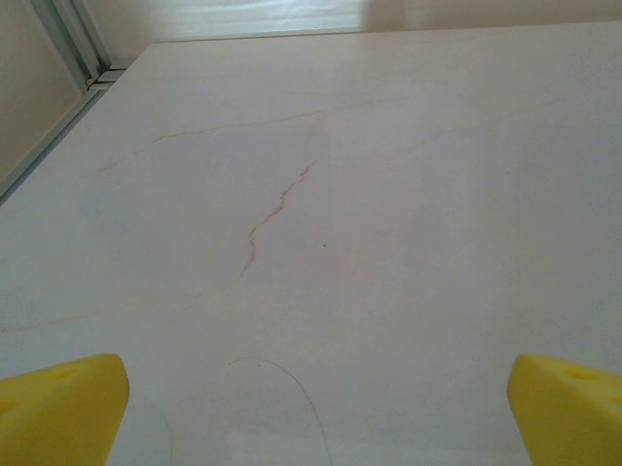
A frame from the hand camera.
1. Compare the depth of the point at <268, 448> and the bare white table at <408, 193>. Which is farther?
the bare white table at <408, 193>
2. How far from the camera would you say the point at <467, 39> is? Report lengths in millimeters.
363 millimeters
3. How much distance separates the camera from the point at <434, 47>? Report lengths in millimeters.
359 millimeters
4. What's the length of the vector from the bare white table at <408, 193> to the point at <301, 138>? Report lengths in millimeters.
93 millimeters
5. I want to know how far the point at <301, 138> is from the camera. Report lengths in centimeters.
27.8 centimeters
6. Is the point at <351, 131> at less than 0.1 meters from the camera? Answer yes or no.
no
